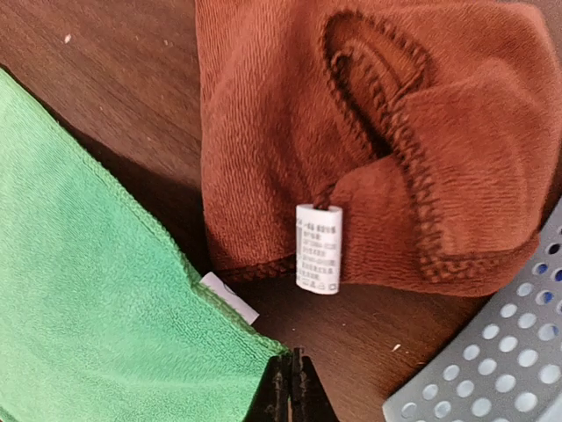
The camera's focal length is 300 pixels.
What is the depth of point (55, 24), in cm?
12.5
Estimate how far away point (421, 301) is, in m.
0.144
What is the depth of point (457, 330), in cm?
14.6
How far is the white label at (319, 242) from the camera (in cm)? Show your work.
True size ≈ 2.4 cm
Edges: (319, 209), (319, 294)
Size in pixels = 294 − 209 = 85 px
Depth = focal length × true size ÷ size in pixels = 300 × 2.4 ÷ 85 = 8.5 cm
